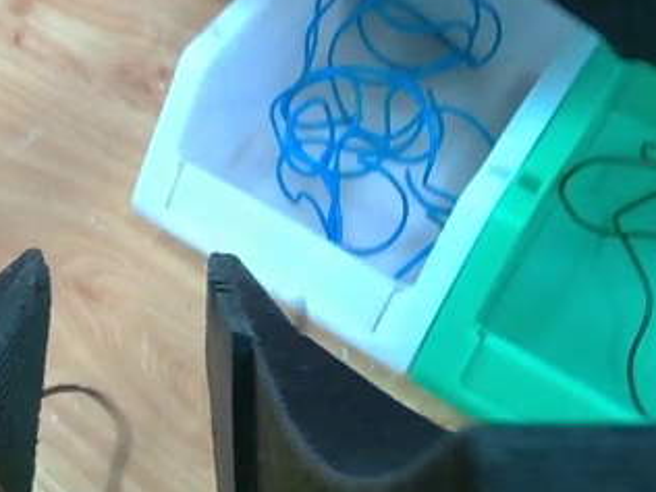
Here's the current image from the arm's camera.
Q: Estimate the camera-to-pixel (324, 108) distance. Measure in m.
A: 0.397
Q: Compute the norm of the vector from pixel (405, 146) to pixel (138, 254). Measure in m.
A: 0.124
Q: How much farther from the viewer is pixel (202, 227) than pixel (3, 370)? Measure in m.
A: 0.236
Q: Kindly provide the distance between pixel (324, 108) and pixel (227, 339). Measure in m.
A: 0.301
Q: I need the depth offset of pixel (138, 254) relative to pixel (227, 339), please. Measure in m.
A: 0.259
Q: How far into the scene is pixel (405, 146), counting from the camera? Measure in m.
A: 0.393
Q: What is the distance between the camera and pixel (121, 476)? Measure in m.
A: 0.319
